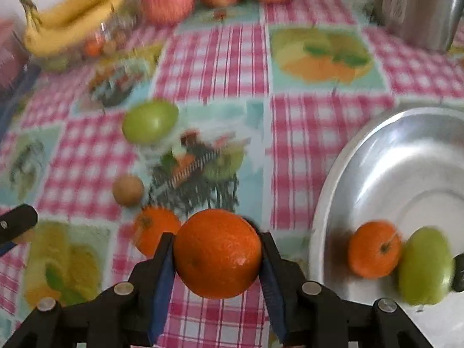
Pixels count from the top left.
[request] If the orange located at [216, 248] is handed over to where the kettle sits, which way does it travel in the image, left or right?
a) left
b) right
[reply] b)
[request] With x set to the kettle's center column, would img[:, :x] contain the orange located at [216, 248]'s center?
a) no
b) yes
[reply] b)
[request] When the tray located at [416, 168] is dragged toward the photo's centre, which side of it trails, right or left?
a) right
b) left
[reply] a)
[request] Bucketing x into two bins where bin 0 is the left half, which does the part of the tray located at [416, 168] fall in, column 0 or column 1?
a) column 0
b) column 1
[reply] b)
